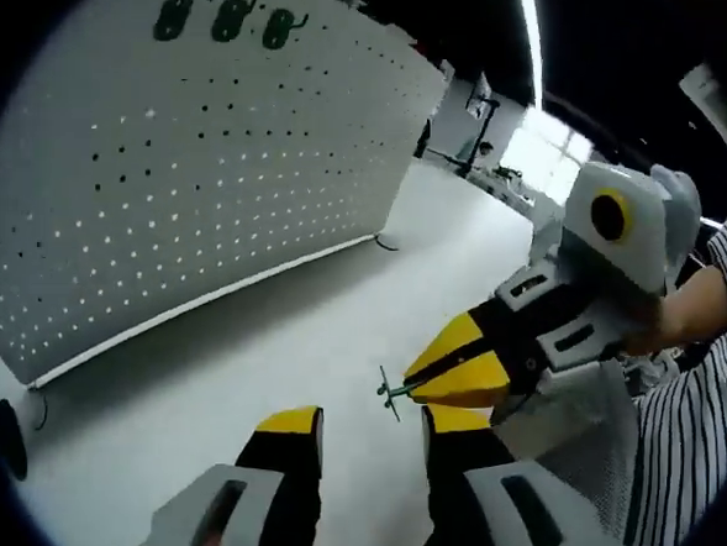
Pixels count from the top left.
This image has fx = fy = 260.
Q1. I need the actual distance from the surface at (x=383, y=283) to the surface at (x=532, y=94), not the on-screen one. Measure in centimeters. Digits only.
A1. 551.8

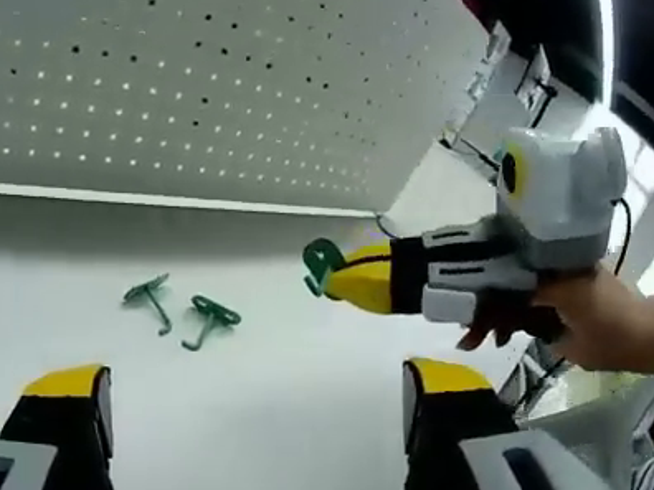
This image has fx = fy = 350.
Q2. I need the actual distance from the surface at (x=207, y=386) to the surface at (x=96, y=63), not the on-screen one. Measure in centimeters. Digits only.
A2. 27.0

